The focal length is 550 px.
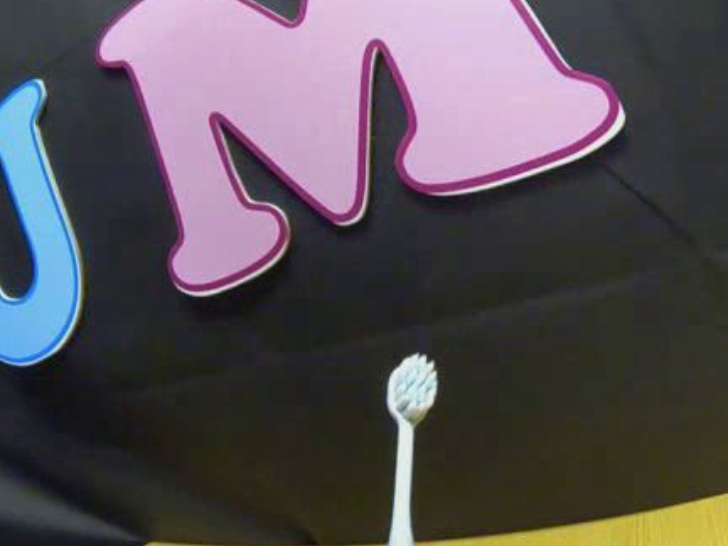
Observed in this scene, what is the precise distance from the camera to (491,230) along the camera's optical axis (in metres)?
0.34

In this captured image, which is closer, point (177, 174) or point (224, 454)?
point (177, 174)

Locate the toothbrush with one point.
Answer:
(405,497)

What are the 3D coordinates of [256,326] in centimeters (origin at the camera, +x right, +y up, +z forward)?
(-8.6, -4.7, 42.8)

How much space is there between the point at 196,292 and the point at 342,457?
202mm

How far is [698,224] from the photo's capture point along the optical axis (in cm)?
28.9

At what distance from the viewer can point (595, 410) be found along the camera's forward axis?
1.129 ft

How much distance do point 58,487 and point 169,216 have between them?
0.51 m

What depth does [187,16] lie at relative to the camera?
39.4 centimetres

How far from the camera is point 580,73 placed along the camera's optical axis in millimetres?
299

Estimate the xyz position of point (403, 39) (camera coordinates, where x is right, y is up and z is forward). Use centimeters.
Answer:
(2.5, 18.1, 33.6)

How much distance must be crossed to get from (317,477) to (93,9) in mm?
566

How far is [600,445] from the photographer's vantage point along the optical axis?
34.9 cm

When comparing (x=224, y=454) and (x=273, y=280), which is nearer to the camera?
(x=273, y=280)

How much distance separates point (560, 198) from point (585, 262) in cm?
4.9

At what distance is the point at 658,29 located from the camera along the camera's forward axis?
272 millimetres

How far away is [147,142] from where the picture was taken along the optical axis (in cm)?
42.7

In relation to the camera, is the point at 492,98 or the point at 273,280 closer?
the point at 492,98
